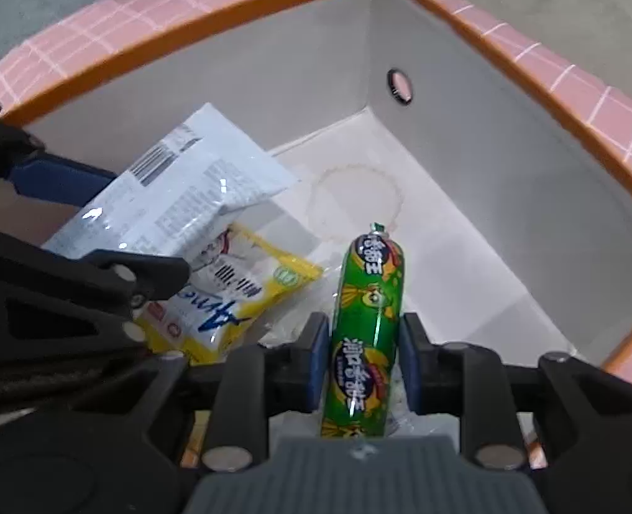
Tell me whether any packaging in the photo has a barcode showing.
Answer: Yes, a barcode is visible.
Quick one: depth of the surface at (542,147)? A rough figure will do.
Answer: About 17 cm.
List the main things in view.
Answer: Black gripper, green wrapped tube, yellow packet, white packet, light-coloured box with orange-brown rim, pink surface with white grid lines
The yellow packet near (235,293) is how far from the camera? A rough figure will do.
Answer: About 21 cm.
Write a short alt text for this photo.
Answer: Robot gripper around a green wrapped tube in a box of packets
